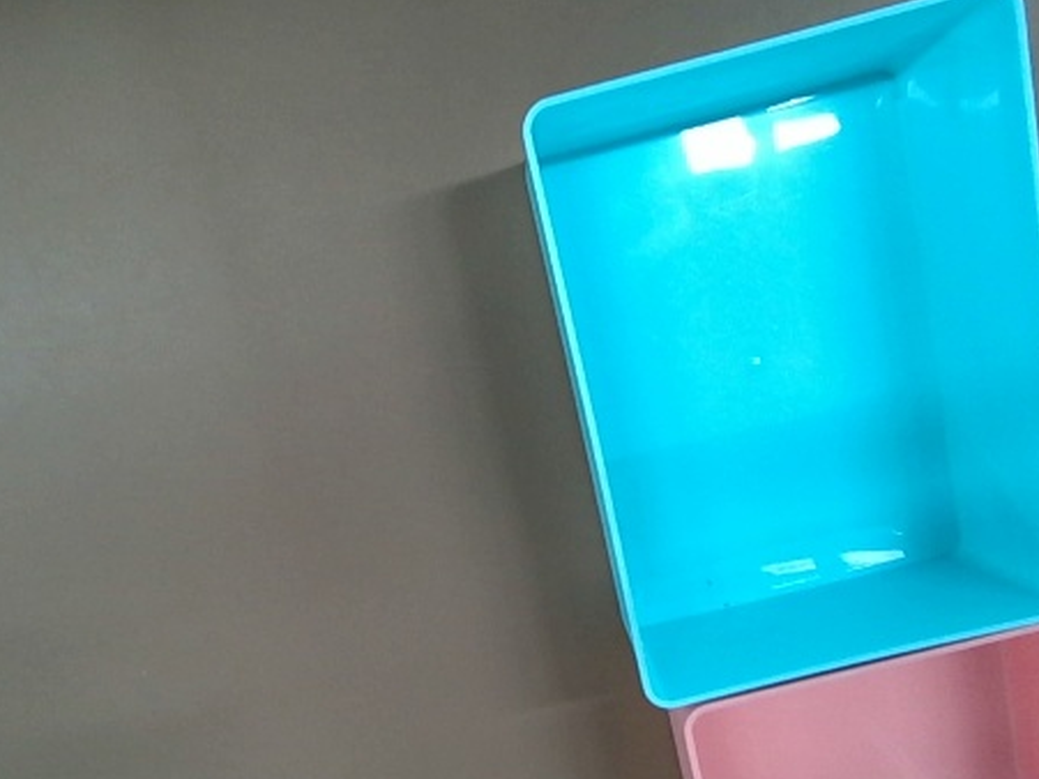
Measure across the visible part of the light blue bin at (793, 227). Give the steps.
Physical size ≈ 31.8 cm
Opposite edges: (764, 41), (898, 651)
Size in the image = √((898 - 764)² + (651 - 41)²) = 625 px
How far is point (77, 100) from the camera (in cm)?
52.0
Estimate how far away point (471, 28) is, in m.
0.51
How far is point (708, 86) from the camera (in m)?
0.46
